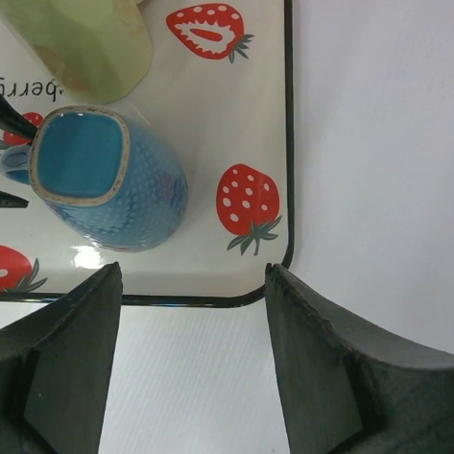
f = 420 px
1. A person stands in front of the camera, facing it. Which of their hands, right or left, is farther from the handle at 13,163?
left
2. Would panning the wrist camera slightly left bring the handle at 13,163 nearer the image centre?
yes
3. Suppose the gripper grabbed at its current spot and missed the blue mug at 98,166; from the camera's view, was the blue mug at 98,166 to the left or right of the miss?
left
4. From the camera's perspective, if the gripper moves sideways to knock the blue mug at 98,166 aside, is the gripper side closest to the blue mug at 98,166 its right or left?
left
